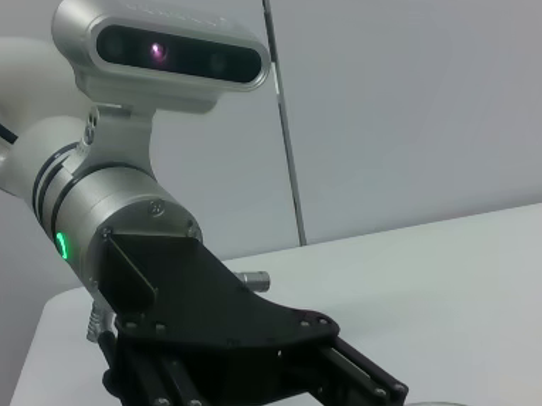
Input: Find the depth of the spot at <380, 320>. [cm]
Output: 61 centimeters
Input: Using depth, how far is the spot at <57, 281> from the spot at <497, 351>? [cm]
Output: 42 centimeters
Input: Depth of the spot at <389, 328> from the viewer? [cm]
Output: 60 centimeters
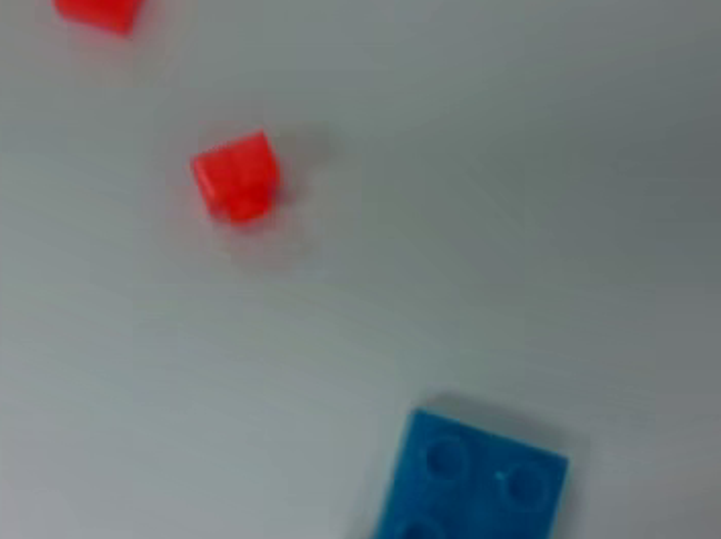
Input: Find the depth of the spot at <329, 64>. [cm]
Output: 26 centimeters
Input: Using depth, how far is the spot at <468, 180> from the spot at <395, 478>? [cm]
Output: 7 centimeters
Input: Depth of the spot at <395, 478> from the viewer? [cm]
Output: 24 centimeters
